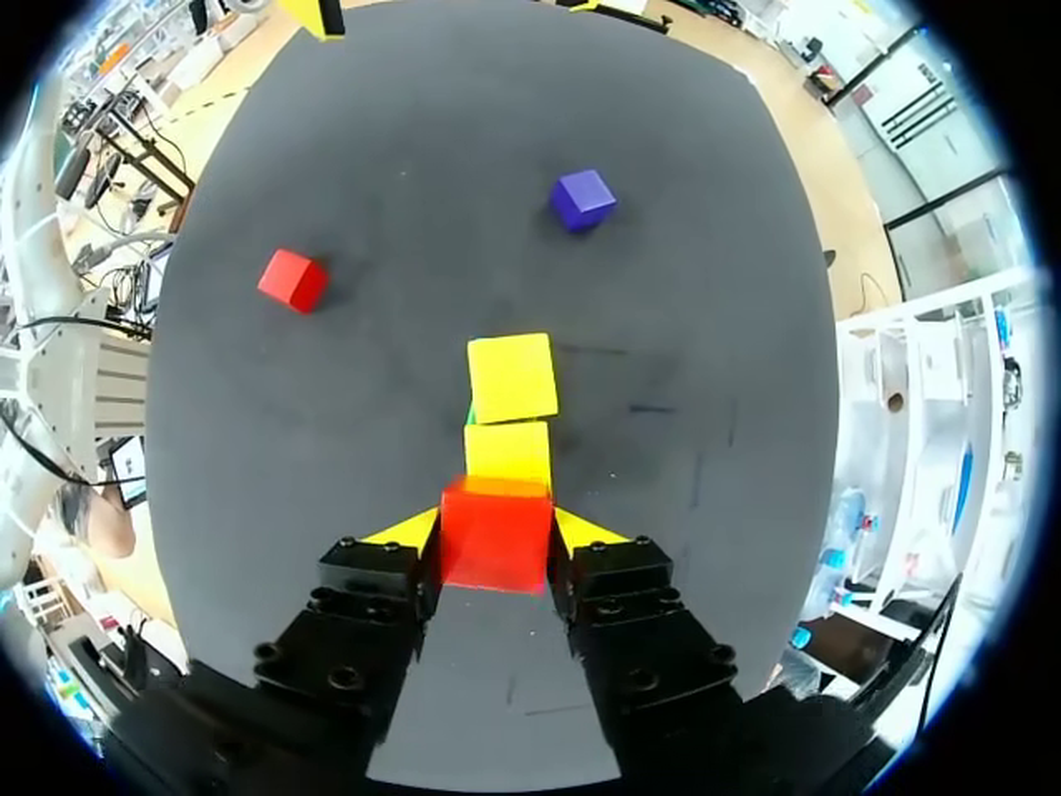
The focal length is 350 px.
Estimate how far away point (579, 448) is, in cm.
21.6
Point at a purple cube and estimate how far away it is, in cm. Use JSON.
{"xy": [581, 199], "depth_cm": 19.7}
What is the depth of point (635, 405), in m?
0.221
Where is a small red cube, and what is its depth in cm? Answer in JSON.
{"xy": [292, 277], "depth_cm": 17.6}
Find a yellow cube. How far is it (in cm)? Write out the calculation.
Position in the image: (514, 385)
Edges: (470, 382), (553, 374)
Span in the image = √((553 - 470)² + (382 - 374)²) = 83 px
True span ≈ 3.0 cm
Depth = focal length × true span / span in the image = 350 × 3.0 / 83 = 12.7 cm
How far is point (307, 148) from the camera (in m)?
0.210
